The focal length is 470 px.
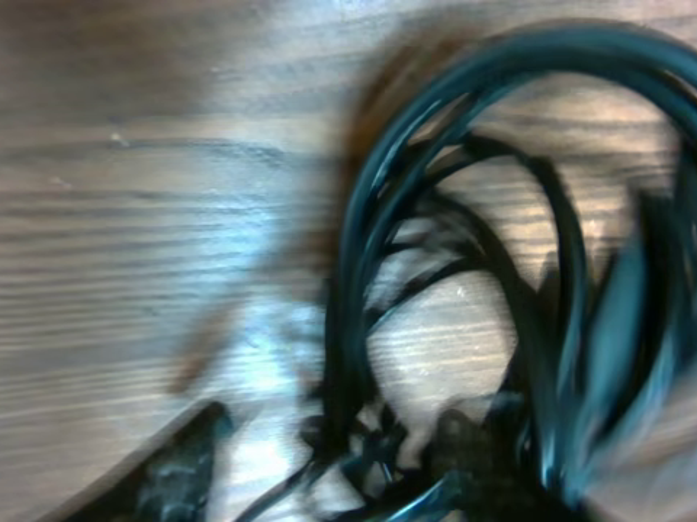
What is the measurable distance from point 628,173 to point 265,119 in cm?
11.2

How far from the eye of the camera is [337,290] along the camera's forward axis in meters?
0.151

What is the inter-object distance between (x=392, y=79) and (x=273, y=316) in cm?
8.4

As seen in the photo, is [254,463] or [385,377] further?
[254,463]

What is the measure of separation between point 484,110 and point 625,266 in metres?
0.077

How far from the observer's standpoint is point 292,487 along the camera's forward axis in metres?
0.229

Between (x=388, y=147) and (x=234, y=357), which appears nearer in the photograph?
(x=388, y=147)

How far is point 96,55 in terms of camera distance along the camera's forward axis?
100mm

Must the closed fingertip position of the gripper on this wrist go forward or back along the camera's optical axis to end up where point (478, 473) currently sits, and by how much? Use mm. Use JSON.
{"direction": "back", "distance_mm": 22}

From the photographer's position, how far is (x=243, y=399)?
0.593ft

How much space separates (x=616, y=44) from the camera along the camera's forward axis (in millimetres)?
119

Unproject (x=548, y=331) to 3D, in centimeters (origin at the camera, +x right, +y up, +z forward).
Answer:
(6.2, -2.2, 14.7)

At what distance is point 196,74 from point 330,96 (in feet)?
0.103

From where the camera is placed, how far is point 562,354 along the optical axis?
14.3 cm

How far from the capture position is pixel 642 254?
156mm

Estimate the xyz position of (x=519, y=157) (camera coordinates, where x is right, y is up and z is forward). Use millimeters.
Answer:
(49, 30, 136)

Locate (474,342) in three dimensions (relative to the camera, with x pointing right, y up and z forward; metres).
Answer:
(0.049, -0.032, 0.185)

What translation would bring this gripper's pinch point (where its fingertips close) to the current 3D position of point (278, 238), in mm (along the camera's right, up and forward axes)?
(-18, 41, 43)

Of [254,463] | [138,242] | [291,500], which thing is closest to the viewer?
[138,242]

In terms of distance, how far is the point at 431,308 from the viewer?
0.168m

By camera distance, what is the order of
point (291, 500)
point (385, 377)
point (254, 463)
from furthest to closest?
point (291, 500)
point (254, 463)
point (385, 377)

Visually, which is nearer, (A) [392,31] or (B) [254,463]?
(A) [392,31]

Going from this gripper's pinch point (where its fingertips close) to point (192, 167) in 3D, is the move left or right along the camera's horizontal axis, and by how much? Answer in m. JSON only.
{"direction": "left", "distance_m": 0.037}

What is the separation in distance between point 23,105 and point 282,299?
8.6 cm

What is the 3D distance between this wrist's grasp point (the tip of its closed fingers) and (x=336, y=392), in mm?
80

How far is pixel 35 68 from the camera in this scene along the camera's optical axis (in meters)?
0.099

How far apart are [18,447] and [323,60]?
180 mm
